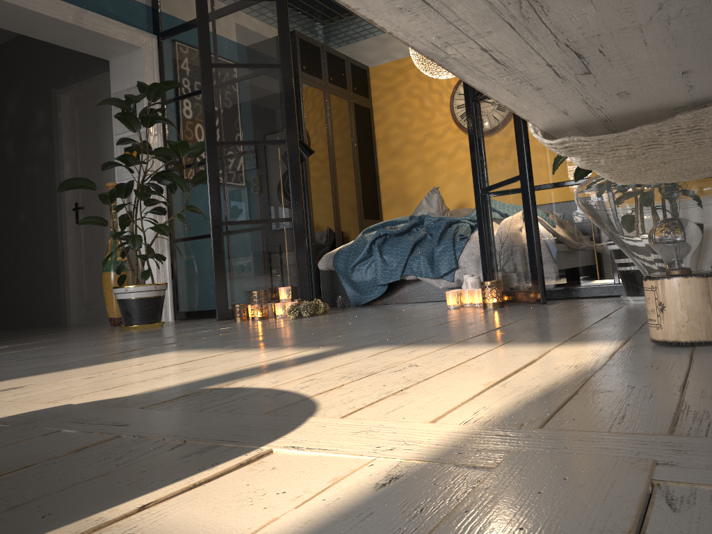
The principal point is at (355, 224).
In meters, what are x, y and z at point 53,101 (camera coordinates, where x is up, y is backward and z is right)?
(1.21, -6.04, -2.97)

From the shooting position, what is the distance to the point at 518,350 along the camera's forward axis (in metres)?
1.59

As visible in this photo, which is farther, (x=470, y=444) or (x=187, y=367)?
(x=187, y=367)

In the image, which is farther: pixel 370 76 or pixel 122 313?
pixel 370 76

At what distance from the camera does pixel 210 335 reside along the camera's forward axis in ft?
9.78

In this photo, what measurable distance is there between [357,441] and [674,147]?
21.3 inches

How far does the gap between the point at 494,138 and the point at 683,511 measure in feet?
9.93

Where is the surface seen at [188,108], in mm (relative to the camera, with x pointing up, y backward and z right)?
(938, -4941, -1349)

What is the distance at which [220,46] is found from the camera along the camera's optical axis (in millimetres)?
4300

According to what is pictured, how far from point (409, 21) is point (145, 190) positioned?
4.22 meters

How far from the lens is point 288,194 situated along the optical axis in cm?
431

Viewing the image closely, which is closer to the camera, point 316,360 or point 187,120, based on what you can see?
point 316,360

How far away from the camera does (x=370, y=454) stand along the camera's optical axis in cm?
78

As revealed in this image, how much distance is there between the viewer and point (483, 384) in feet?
3.81

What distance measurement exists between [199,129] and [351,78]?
2.38 meters

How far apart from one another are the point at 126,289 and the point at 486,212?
237cm

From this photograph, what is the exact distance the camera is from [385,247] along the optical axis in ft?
14.7

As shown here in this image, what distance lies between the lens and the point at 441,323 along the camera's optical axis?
2543mm

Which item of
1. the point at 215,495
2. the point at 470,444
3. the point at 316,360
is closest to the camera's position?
the point at 215,495

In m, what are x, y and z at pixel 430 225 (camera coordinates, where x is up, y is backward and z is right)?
(0.00, -4.51, 0.54)

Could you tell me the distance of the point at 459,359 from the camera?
151 cm

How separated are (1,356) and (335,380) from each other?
220 cm

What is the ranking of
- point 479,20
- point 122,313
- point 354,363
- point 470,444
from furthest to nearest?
point 122,313 → point 354,363 → point 470,444 → point 479,20
